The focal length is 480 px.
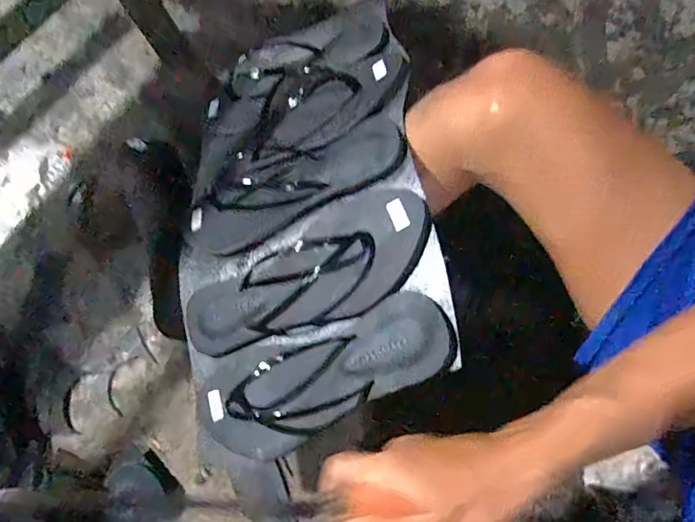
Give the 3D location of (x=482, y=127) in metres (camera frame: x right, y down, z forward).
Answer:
(0.111, -0.110, 0.392)

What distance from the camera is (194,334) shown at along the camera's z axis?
467 millimetres

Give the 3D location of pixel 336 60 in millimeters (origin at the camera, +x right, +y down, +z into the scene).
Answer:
(-12, -216, 510)

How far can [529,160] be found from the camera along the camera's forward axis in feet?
1.273

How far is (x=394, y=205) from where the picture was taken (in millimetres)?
389

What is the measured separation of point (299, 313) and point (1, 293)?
418mm

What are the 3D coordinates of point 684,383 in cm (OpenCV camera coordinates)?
(20.2, 7.3, 28.5)

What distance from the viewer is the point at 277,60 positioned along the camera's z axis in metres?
0.547

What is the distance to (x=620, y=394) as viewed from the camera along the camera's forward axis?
0.975 feet

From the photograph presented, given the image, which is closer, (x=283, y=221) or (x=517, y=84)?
(x=517, y=84)

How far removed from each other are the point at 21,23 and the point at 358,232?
60.0cm

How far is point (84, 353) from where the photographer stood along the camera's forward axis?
56.4 cm

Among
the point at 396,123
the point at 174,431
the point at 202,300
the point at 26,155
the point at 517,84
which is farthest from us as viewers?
the point at 26,155

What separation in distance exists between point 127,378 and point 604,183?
530mm

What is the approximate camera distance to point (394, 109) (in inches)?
17.06

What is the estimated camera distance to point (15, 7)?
2.132ft

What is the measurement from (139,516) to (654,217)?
0.560 metres

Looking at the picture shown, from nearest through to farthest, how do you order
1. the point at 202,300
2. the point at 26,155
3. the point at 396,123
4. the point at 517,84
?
the point at 517,84 < the point at 396,123 < the point at 202,300 < the point at 26,155

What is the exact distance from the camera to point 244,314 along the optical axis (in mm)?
443

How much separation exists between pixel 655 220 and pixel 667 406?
5.78 inches

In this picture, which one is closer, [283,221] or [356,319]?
[356,319]

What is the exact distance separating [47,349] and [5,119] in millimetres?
311

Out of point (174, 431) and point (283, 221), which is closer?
point (283, 221)
